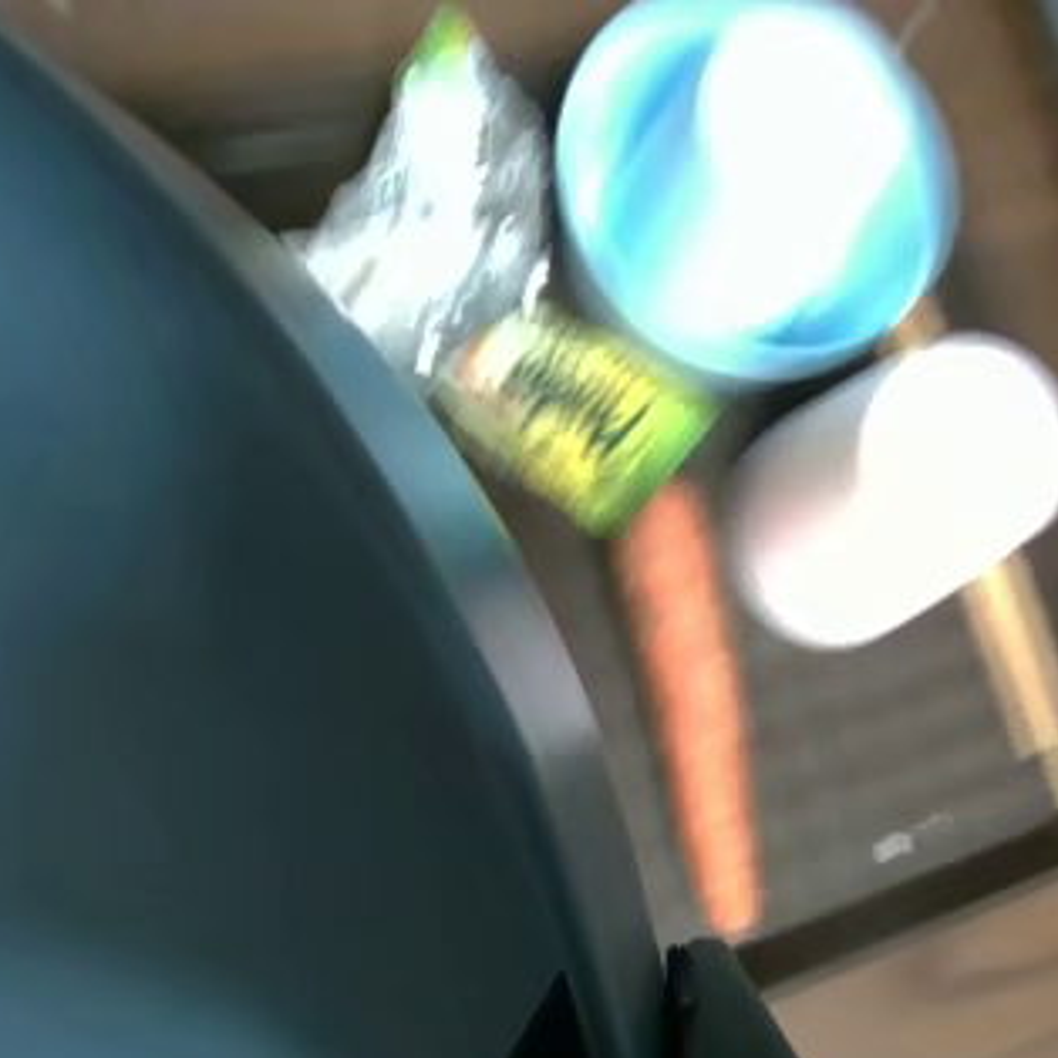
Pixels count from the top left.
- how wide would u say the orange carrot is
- about 2.4 cm
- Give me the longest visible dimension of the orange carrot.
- about 12.6 cm
